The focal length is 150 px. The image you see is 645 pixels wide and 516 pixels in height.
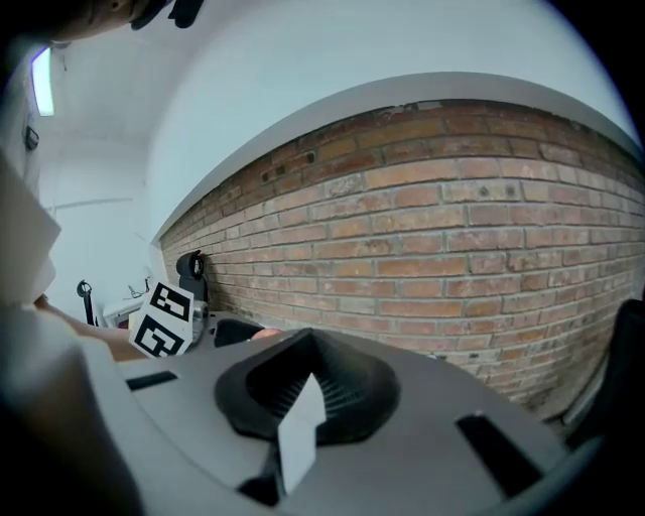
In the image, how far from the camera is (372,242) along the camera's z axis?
387 millimetres

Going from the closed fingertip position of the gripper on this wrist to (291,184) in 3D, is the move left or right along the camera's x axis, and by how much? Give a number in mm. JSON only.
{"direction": "left", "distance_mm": 85}

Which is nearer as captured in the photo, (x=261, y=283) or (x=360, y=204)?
(x=360, y=204)

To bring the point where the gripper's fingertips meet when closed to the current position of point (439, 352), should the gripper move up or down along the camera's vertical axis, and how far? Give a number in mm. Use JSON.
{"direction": "down", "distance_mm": 230}

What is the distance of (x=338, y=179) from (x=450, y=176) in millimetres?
288

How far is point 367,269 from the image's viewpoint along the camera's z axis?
40.6 centimetres

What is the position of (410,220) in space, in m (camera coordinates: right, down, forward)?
(0.220, -0.090, 0.334)

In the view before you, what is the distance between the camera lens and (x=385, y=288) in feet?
1.285

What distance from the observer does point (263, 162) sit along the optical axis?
1.603 ft

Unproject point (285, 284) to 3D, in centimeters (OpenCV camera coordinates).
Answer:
(-12.7, 10.2, 54.9)

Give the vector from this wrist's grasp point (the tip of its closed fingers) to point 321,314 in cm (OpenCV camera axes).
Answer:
(1.3, 14.5, 39.4)

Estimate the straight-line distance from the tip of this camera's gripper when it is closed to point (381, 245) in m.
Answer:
0.329

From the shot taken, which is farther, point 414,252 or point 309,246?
point 309,246

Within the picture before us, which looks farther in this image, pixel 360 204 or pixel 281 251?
pixel 281 251

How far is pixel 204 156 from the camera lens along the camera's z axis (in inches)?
17.32

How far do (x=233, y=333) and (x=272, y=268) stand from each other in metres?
0.347

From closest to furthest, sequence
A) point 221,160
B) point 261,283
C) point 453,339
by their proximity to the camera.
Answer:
point 453,339
point 221,160
point 261,283

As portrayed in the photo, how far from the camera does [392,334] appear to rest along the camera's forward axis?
0.400 m

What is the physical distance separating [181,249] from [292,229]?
121.5 centimetres

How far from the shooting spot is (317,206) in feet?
1.431

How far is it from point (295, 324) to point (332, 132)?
663 mm

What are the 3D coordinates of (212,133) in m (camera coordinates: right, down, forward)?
(-0.400, -0.458, 0.400)

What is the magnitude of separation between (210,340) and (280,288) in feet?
1.290

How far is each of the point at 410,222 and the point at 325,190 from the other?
0.246 metres

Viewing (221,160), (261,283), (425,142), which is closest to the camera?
(425,142)

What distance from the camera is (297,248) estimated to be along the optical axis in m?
0.494

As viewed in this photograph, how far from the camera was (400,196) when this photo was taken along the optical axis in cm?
33.4
